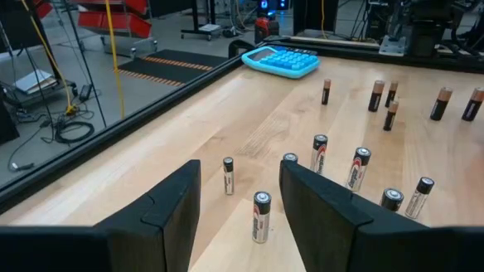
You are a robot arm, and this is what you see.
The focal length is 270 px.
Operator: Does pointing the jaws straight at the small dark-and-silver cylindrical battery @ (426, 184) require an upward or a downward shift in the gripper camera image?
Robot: down
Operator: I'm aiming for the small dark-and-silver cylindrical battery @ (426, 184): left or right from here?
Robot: right
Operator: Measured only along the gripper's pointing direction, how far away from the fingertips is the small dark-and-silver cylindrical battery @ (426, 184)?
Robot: 106 mm
